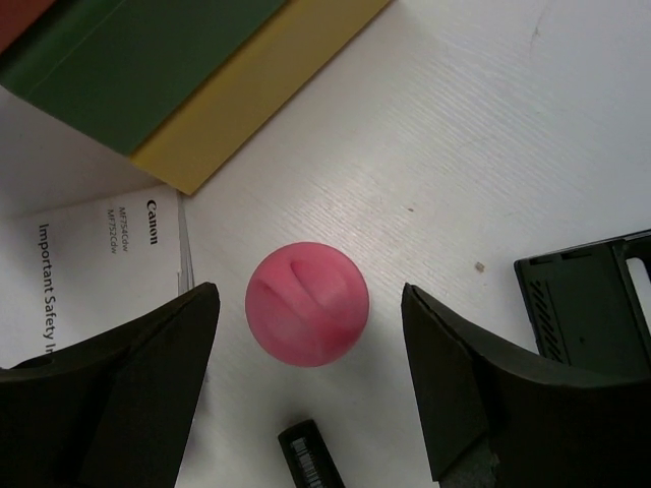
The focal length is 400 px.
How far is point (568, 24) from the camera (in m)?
0.261
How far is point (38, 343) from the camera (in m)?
0.253
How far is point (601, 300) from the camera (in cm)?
16.8
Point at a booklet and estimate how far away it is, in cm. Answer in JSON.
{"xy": [89, 266], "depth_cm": 25.8}
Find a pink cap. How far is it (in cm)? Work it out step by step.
Position in the image: (306, 292)
Edges: (263, 261), (350, 348)
Apparent span = √((350 - 263)² + (348 - 261)²) = 123 px
Actual span ≈ 4.0 cm
Distance = focal length · actual span / apparent span = 400 · 4.0 / 123 = 13.0 cm
